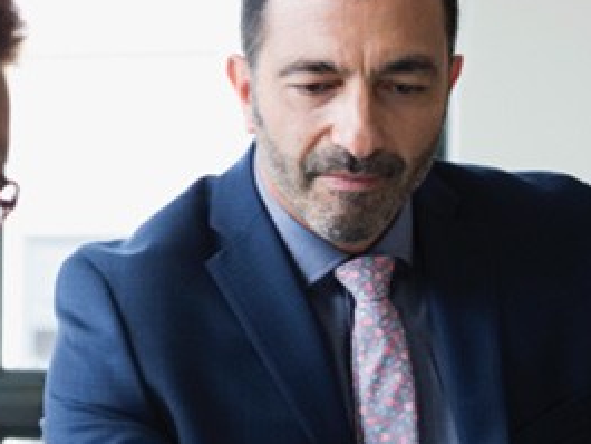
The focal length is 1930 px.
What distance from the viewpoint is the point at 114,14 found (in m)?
2.99

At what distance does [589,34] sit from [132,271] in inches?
41.3

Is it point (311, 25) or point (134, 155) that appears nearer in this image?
point (311, 25)

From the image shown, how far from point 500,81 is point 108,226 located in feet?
2.13

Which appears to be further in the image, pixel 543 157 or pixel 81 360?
pixel 543 157

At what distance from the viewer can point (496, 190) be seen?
2.15 m

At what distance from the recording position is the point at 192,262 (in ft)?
6.60

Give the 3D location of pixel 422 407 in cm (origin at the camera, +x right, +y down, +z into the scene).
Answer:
(13, 19, 199)

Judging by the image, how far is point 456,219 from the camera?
2.11 metres

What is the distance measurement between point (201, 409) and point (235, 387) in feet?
0.14

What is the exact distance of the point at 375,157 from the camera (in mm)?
1955

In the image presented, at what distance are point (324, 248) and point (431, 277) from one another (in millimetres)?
119

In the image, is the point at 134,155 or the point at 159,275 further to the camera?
the point at 134,155

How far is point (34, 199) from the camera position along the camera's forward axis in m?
3.00

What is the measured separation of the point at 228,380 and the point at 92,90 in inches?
44.7

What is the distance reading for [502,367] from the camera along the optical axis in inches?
78.9

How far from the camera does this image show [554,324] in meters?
2.06

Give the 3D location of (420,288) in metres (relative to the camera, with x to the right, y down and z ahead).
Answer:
(0.13, 0.07, 2.05)

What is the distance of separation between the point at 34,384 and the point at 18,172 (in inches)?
13.3

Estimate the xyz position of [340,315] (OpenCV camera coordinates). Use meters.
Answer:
(0.05, 0.10, 2.01)

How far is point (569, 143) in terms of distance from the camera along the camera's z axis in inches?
110
